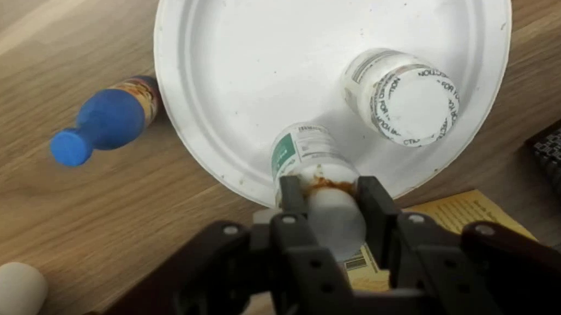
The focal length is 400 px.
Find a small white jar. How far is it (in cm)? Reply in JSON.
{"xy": [416, 105], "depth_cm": 19.0}
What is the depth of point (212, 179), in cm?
29.7
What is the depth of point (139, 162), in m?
0.294
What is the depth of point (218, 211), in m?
0.306
